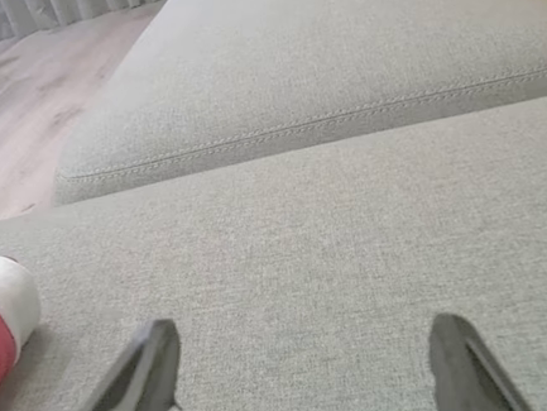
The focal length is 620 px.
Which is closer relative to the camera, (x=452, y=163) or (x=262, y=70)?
(x=452, y=163)

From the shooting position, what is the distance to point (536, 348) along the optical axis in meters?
0.195

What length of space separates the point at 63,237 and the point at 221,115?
0.255 meters

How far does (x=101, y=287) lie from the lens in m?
0.290

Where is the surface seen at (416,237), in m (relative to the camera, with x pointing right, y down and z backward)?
(0.061, 0.014, -0.267)

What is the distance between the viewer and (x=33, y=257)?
344mm

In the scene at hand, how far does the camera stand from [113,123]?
636 mm

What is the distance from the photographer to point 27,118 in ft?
7.138

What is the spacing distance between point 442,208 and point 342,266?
0.060 meters

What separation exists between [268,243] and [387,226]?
0.055 metres

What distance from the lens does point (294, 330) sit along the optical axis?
0.750 feet

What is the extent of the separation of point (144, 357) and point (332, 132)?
48.0 cm

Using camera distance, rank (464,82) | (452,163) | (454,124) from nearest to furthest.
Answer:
(452,163)
(454,124)
(464,82)

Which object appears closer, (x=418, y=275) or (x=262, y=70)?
(x=418, y=275)

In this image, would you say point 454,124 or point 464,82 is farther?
point 464,82

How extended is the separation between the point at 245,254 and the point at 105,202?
15.1 cm

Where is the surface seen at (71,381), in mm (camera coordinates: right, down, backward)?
(-77, 67, -233)

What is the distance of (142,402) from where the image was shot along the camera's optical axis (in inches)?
3.44

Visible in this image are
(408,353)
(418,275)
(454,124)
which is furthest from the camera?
(454,124)

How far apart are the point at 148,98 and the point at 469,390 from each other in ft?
1.972

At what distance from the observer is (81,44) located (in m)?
3.091

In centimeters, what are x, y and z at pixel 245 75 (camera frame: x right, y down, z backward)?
(-2.7, -12.5, -62.9)

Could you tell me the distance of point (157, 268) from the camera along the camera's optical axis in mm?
293
